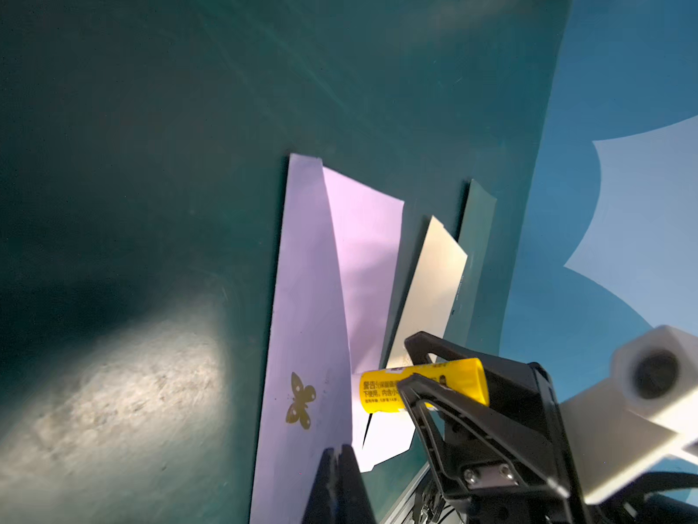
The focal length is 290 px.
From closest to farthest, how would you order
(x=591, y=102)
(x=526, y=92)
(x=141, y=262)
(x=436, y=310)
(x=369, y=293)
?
(x=141, y=262) → (x=369, y=293) → (x=436, y=310) → (x=526, y=92) → (x=591, y=102)

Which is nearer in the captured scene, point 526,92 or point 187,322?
point 187,322

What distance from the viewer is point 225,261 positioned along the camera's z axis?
124mm

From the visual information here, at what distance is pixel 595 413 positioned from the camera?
0.509 ft

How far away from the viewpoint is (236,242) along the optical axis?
127 millimetres

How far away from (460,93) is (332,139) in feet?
0.555

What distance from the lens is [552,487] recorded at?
0.446ft

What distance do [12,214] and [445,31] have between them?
26.7cm

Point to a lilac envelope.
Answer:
(309, 294)

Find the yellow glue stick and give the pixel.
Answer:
[464, 381]

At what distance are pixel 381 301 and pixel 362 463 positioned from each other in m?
0.139

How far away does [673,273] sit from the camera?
1.673 feet

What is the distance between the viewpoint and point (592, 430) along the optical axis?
152mm

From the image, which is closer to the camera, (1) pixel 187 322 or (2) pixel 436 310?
(1) pixel 187 322

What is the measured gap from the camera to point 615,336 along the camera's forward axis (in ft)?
1.814

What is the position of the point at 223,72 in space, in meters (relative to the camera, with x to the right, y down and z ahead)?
(-0.048, -0.066, 0.112)

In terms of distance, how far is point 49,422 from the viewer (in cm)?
8.6

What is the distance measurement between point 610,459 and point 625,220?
551 mm

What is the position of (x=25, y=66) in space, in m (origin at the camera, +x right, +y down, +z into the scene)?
(-0.083, -0.047, 0.075)
